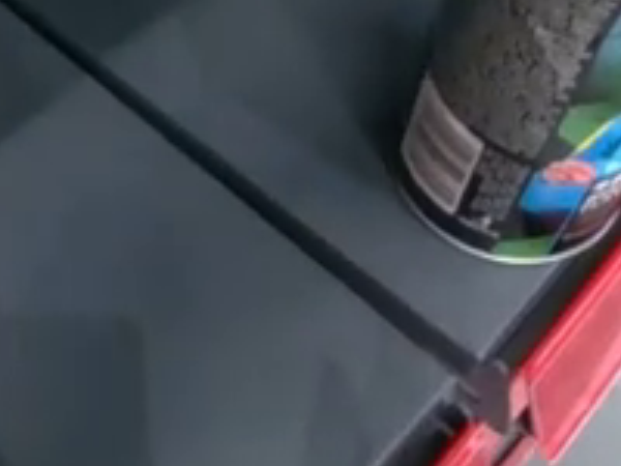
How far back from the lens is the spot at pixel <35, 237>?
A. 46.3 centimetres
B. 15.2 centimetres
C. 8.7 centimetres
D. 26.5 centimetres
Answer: D
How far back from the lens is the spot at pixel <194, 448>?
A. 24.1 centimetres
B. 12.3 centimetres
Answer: A
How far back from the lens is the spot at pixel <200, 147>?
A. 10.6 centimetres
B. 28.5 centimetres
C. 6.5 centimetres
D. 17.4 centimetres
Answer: B
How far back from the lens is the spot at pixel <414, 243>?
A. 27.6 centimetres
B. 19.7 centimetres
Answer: A
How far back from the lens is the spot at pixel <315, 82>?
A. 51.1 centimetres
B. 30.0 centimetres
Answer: B
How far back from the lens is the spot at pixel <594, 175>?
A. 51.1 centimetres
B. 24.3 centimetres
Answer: B
